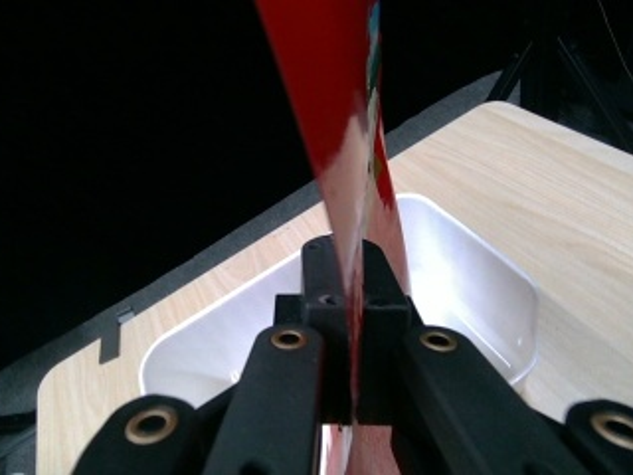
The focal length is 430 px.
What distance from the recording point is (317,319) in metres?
0.08

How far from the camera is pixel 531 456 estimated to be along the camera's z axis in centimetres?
4.9

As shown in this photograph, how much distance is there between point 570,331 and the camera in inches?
12.34

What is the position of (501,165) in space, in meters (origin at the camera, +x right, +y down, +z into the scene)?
(0.183, -0.072, 0.437)

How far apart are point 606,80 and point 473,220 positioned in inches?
38.77

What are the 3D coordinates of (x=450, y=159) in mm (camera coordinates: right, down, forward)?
(141, -83, 465)

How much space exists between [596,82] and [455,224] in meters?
1.05

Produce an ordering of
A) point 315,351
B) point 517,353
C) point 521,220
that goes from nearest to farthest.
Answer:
point 315,351
point 517,353
point 521,220

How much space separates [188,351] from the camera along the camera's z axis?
12.38 inches

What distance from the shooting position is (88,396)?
0.40 m

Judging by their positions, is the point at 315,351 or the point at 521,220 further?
the point at 521,220

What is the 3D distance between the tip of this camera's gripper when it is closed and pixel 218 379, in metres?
0.27

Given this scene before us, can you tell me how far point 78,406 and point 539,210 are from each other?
46.3 centimetres

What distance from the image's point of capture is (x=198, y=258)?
48.46 inches

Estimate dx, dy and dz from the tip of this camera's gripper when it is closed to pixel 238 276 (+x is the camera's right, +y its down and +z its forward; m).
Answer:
(-0.085, 0.034, 0.333)

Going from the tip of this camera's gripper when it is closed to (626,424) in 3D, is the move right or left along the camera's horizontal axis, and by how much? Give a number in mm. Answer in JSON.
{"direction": "right", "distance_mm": 36}

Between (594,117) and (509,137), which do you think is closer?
(509,137)

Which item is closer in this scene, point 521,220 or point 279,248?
point 521,220

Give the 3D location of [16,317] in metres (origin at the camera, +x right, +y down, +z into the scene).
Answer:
(-0.774, 0.207, 1.064)

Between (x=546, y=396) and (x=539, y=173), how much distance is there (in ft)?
0.71

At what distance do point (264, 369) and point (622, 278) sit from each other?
353 mm

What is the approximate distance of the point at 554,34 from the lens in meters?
1.06

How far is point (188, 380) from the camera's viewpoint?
32.3 centimetres

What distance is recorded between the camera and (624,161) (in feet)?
1.30

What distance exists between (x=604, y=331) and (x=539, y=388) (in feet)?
0.21

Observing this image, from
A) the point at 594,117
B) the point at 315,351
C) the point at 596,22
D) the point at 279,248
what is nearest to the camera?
the point at 315,351

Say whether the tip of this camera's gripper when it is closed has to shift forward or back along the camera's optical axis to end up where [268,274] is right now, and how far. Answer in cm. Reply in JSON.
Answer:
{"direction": "forward", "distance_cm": 19.6}
